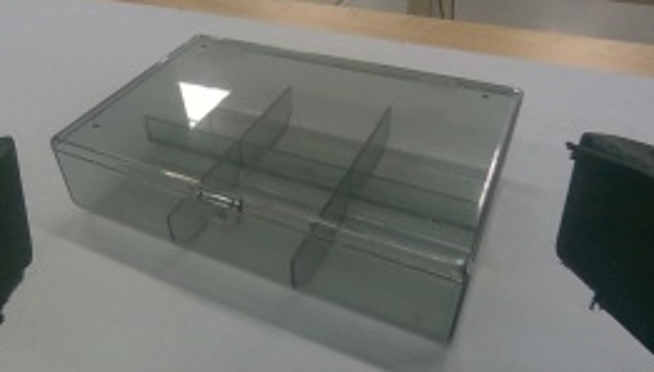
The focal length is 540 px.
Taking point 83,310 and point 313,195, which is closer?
point 83,310

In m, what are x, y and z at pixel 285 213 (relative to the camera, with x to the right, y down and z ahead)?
(-0.016, 0.010, 0.199)

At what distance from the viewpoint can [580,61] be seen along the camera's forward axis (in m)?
0.43

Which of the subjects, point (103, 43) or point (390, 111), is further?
point (103, 43)

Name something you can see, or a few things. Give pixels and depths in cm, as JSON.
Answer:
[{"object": "closed smoky divided box", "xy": [293, 178], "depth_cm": 28.1}]

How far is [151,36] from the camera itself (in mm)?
426

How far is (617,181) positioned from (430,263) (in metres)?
0.10

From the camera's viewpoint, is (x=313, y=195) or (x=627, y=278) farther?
(x=313, y=195)

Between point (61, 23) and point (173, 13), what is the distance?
10.1cm

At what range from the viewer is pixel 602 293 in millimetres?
89

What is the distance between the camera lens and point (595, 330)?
21.8cm

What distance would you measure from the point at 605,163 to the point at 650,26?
2350 millimetres

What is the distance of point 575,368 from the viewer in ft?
0.67

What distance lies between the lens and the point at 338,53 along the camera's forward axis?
40.0cm

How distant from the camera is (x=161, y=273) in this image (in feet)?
0.77

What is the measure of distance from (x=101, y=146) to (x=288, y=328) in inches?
4.47

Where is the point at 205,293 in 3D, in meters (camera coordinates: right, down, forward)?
(-0.051, 0.045, 0.226)

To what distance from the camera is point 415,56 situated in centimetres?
39.6
